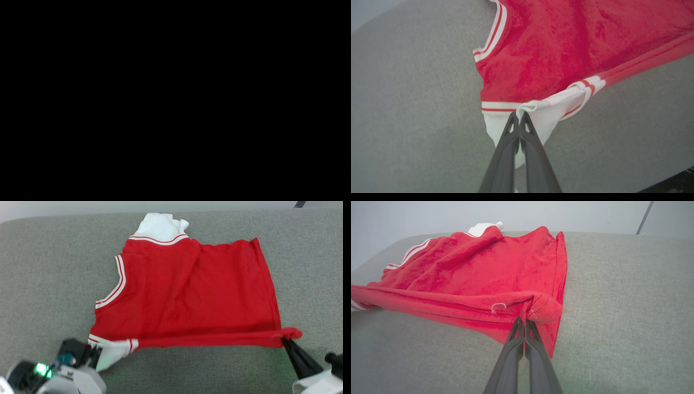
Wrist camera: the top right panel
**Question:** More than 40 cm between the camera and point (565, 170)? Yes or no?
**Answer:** No.

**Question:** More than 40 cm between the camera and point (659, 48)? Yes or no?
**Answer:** No.

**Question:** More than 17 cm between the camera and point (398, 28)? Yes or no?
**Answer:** Yes.

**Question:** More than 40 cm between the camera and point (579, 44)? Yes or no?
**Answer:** No.

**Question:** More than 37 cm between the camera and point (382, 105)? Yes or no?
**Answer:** No.

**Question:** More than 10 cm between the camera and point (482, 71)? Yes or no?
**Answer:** Yes.

